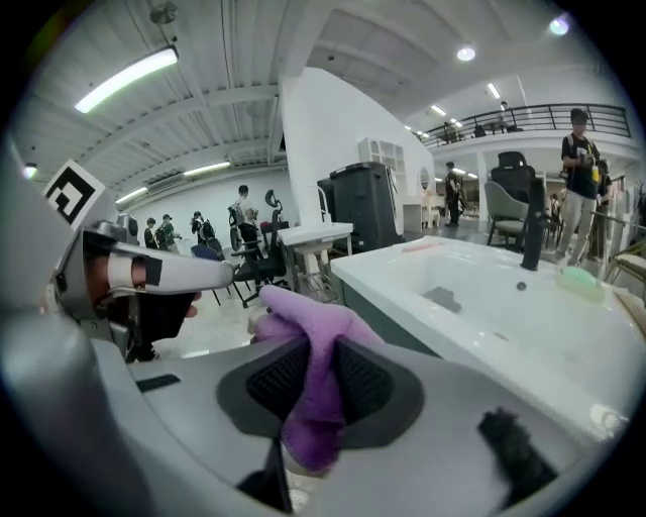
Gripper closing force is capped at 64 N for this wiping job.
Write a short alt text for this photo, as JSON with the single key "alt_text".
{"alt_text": "Wrist-level fisheye view of a gripper holding a cloth beside a white basin, with people standing in a large bright indoor space."}
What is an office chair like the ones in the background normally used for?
It is normally used for sitting on, often while working at a desk.
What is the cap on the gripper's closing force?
64 N
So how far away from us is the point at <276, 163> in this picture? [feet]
Approximately 12.3 feet.
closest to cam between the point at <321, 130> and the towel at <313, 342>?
The towel at <313, 342>.
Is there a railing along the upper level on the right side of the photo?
Yes, a dark railing runs along the upper level on the right.
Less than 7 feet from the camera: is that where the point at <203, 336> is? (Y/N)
Y.
